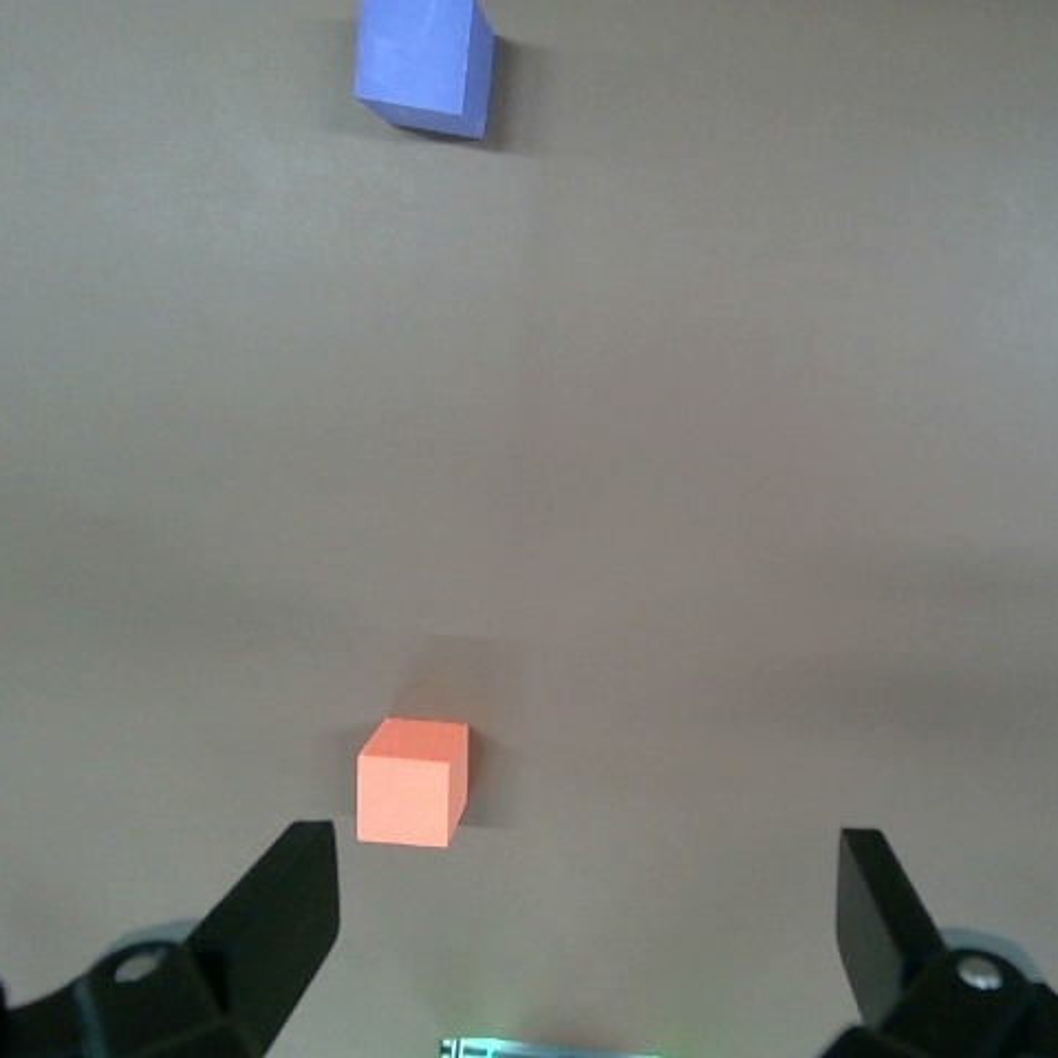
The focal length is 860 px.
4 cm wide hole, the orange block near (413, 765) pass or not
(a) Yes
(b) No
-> (b)
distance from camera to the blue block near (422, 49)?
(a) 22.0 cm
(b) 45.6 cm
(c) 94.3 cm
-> (b)
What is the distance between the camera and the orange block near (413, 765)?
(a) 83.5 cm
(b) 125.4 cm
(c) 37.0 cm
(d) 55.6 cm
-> (d)
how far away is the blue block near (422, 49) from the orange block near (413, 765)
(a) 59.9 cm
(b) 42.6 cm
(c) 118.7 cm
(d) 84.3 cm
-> (b)
